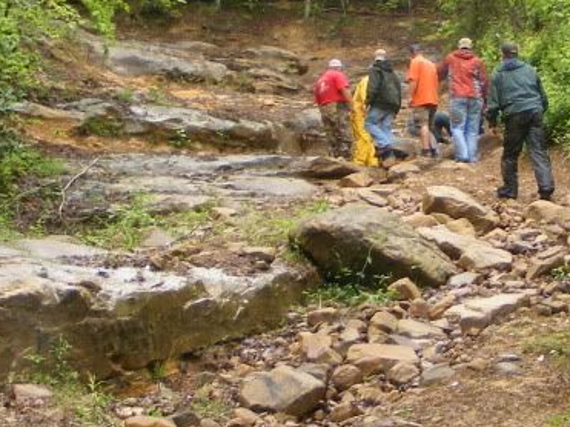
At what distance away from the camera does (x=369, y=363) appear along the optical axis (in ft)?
28.8

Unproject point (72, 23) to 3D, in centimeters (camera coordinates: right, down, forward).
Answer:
(-303, -272, 1619)

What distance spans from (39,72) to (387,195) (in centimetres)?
620

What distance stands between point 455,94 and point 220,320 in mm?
7637

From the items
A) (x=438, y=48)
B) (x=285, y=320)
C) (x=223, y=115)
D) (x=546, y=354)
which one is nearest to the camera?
(x=546, y=354)

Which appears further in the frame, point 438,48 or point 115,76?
point 438,48

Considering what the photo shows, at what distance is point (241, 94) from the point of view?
22.8 meters

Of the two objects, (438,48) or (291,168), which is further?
(438,48)

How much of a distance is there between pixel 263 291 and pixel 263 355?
802mm

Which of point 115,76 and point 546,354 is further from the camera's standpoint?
point 115,76

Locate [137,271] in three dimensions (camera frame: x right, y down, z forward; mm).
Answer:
(-1246, 479, 9755)

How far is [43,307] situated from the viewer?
28.2 feet

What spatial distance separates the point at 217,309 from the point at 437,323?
1836 millimetres

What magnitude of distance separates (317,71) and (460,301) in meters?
17.6

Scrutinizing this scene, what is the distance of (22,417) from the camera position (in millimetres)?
7729

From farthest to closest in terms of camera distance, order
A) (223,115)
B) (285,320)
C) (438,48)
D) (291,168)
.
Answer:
1. (438,48)
2. (223,115)
3. (291,168)
4. (285,320)

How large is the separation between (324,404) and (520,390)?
154 cm

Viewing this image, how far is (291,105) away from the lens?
21.8 meters

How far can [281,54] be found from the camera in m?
27.1

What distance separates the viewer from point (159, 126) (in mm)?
17564

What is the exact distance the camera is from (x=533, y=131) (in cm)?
1371

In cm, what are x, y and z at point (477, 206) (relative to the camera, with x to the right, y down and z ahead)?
(211, -8, 1246)

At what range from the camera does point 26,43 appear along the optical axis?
57.3ft
